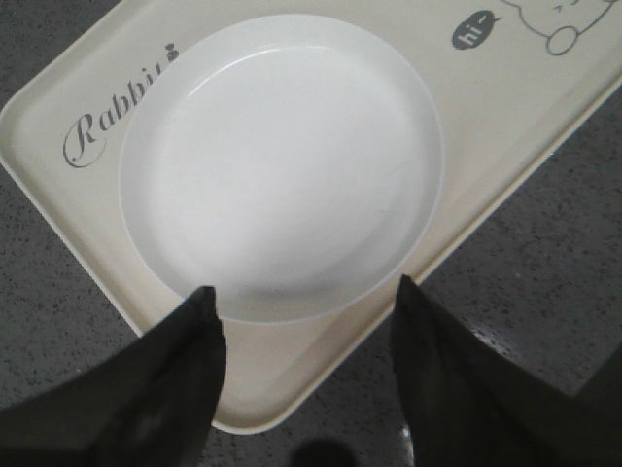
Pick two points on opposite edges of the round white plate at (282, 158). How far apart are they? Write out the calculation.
Actual span ≈ 18.5 cm
Edge pixels: (121, 187), (441, 149)
Apparent span = √((441 - 121)² + (187 - 149)²) = 322 px
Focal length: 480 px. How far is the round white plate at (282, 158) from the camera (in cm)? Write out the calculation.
Depth = focal length · actual span / apparent span = 480 · 18.5 / 322 = 27.6 cm
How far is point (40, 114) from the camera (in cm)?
32.2
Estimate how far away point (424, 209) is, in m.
0.259
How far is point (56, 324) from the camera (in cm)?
28.3
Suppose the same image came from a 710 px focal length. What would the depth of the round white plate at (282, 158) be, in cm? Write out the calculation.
Depth = focal length · actual span / apparent span = 710 · 18.5 / 322 = 40.8 cm
